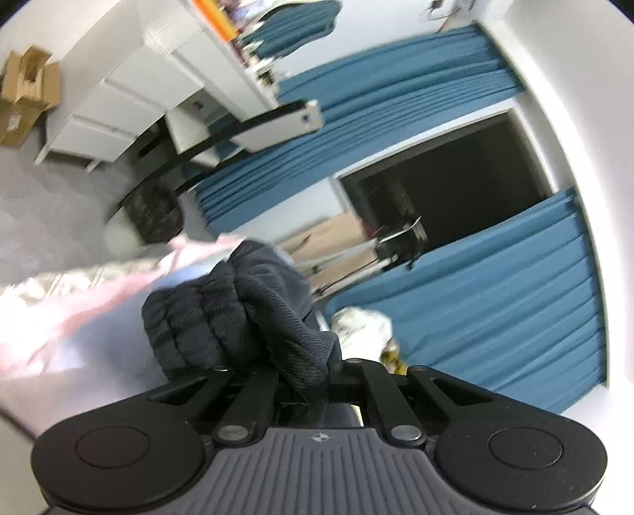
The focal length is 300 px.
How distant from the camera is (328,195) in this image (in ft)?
6.376

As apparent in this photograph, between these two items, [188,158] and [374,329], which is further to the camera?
[374,329]

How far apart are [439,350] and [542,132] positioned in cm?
186.6

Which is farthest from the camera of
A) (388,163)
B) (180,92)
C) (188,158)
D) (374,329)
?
(388,163)

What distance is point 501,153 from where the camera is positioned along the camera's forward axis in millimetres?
1778

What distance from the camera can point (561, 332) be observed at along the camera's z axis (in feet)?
5.611

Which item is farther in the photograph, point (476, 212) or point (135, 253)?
point (476, 212)

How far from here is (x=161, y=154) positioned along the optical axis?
1.620 metres

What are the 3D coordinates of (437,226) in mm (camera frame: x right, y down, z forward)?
(800, -340, 1926)

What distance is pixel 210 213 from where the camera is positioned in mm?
1949

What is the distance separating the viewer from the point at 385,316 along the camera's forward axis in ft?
6.355

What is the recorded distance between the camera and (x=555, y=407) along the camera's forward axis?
1774 mm

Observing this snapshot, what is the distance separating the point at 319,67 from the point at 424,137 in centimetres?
89.5

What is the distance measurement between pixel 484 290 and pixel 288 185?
4.963ft

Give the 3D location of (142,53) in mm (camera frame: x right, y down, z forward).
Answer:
(-566, -697, 595)

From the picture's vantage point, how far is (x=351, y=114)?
1772 millimetres

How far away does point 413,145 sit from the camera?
1.888 meters

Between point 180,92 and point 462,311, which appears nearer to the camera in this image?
point 180,92

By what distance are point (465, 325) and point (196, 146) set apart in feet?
6.359

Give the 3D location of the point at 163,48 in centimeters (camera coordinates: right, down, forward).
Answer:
(-51.0, -73.1, 63.2)

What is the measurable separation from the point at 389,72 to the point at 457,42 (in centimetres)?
67.0

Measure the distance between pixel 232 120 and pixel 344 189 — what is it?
36.30 inches

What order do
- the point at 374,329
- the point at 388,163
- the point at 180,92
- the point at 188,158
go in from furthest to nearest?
the point at 388,163 → the point at 374,329 → the point at 188,158 → the point at 180,92
